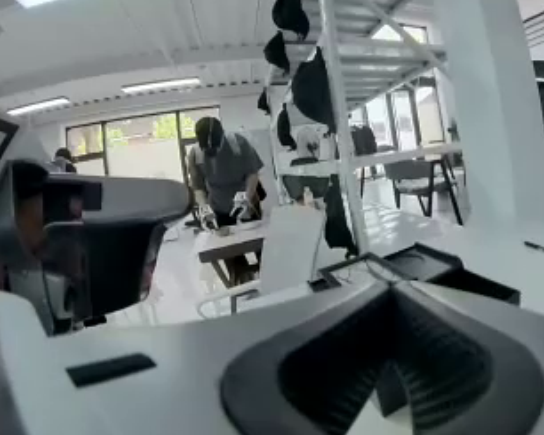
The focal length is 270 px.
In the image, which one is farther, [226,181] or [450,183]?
[226,181]

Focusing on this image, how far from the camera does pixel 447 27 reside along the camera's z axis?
63.0 cm

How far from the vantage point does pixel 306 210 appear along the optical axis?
910mm

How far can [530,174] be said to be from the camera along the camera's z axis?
0.566 meters

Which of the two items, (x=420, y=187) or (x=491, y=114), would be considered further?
(x=420, y=187)

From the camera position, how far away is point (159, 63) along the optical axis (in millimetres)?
3589

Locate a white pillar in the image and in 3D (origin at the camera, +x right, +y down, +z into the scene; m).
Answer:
(500, 114), at (0.645, -0.285, 0.537)

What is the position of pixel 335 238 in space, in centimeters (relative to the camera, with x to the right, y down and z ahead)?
(18.7, 6.9, 82.5)

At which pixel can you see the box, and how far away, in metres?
(443,270), 0.379 metres

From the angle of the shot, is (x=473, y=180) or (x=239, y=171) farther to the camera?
(x=239, y=171)

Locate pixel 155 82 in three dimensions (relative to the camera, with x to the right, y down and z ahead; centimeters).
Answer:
(-189.5, -189.1, 395.3)

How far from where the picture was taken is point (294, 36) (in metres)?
1.411

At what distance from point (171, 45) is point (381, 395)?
13.892ft

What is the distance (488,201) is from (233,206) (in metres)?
1.769

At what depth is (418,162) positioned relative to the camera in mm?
1548

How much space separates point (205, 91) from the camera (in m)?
5.034

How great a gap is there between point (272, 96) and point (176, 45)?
200.3cm

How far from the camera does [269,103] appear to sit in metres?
2.452

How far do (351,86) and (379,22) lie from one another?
472 mm
